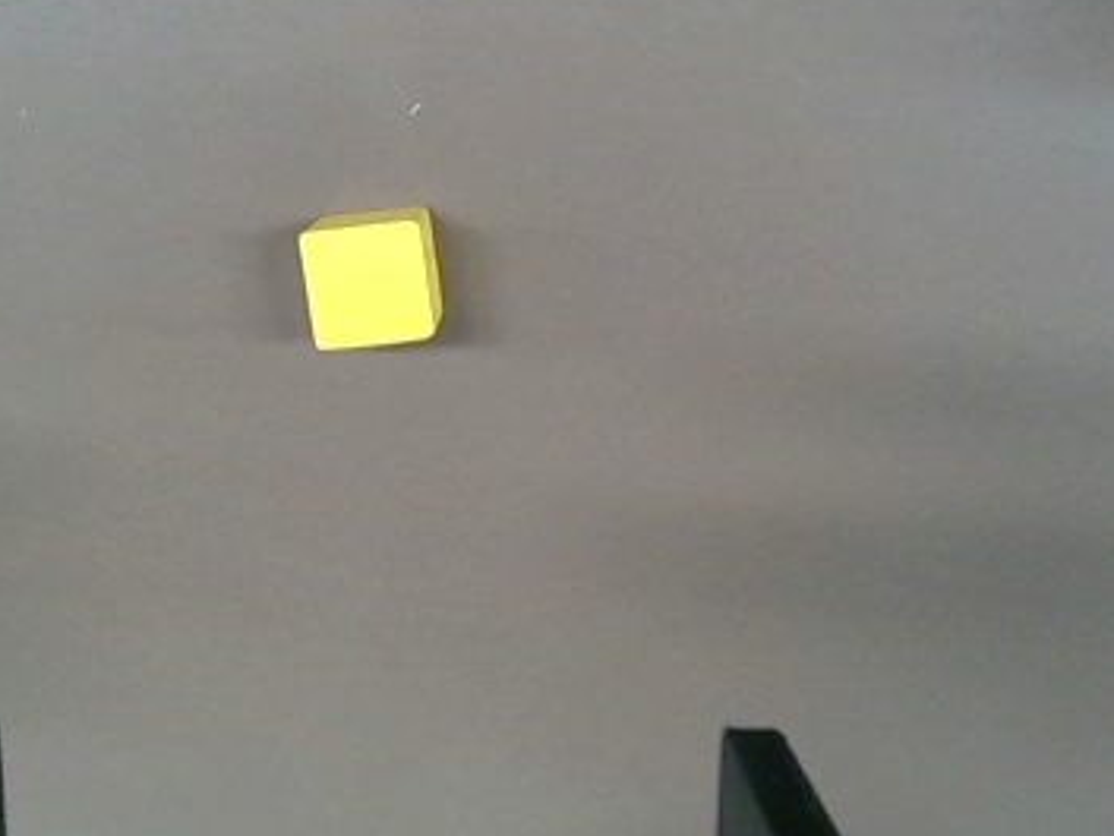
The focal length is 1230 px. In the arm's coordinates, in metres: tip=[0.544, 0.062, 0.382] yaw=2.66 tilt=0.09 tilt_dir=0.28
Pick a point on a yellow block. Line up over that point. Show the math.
Yellow block: at (370, 263)
Spot straight below the gripper: (478, 293)
Offset right in the image ~ -0.042 m
Offset up in the image ~ 0.021 m
Image right, in the arm's axes = (cos(yaw), sin(yaw)) = (cos(2.66), sin(2.66)) = (-0.886, 0.463)
Image up, in the arm's axes = (-sin(yaw), cos(yaw)) = (-0.463, -0.886)
Move = offset right * image right + offset up * image up = -0.042 * (-0.886, 0.463) + 0.021 * (-0.463, -0.886) = (0.027, -0.038) m
New position = tip + move = (0.544, 0.062) + (0.027, -0.038) = (0.571, 0.024) m
Length of the move = sqrt(0.027**2 + (-0.038)**2) = 0.047 m
Lined up to begin with (within 0.02 m)? 0.047 >= 0.02, so no
